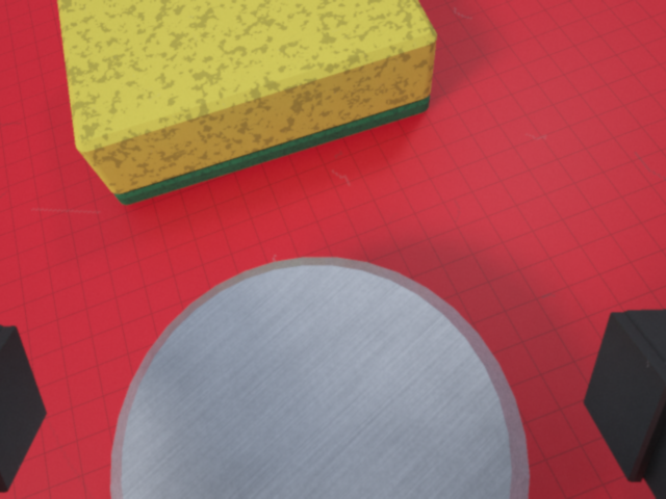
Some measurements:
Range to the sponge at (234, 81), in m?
Estimated at 0.161 m.

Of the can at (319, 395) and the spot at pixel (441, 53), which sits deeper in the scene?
Looks like the spot at pixel (441, 53).

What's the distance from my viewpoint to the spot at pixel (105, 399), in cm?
Approximately 15.7 cm.

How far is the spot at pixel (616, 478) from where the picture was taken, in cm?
Close to 14.0 cm.

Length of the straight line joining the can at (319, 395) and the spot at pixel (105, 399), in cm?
Somewhere around 7.3 cm.

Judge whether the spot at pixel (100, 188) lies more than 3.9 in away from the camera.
yes

